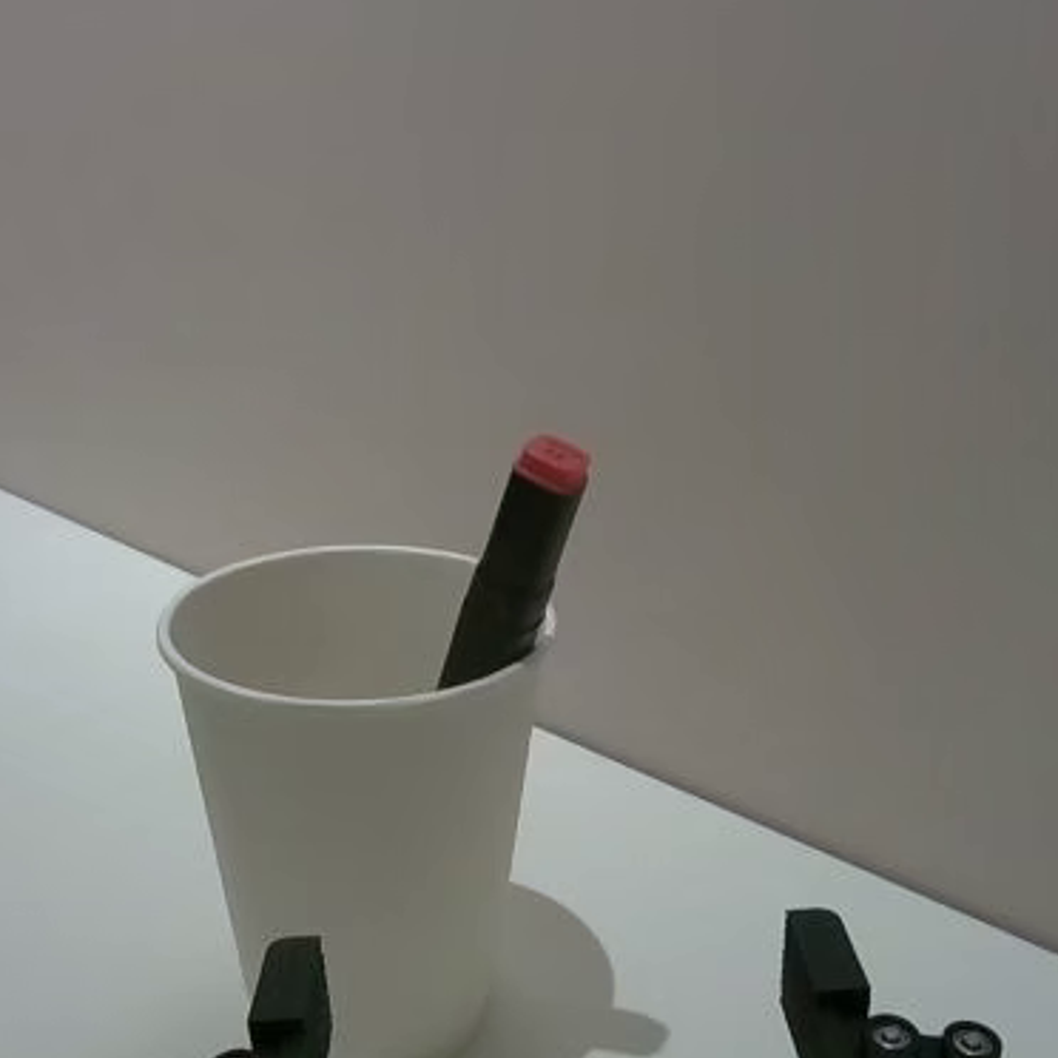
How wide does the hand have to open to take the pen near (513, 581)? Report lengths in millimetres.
15 mm
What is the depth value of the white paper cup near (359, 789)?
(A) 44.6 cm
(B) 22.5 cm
B
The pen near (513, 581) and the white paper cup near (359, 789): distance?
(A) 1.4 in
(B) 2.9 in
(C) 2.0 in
C
